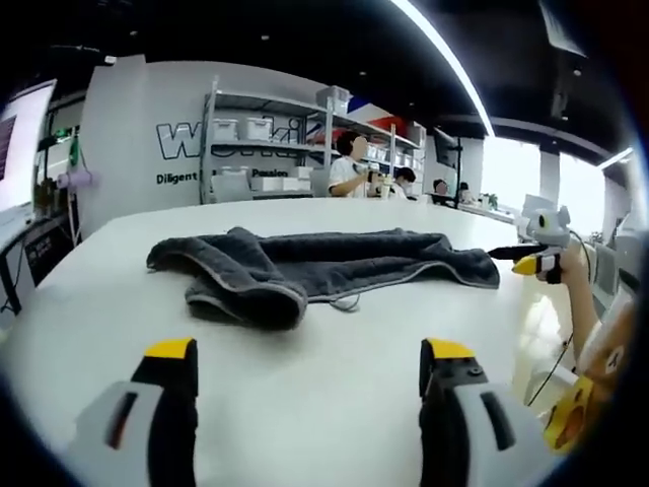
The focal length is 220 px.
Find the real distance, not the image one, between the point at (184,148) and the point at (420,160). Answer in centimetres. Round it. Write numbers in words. four hundred ninety-four centimetres
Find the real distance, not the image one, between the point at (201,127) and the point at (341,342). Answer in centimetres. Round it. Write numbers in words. two hundred eighty-three centimetres
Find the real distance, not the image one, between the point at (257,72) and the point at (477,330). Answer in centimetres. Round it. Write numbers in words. three hundred forty-one centimetres
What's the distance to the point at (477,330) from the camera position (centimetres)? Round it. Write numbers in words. eighteen centimetres
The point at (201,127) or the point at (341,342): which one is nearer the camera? the point at (341,342)
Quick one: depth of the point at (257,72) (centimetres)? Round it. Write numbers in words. two hundred twenty-one centimetres
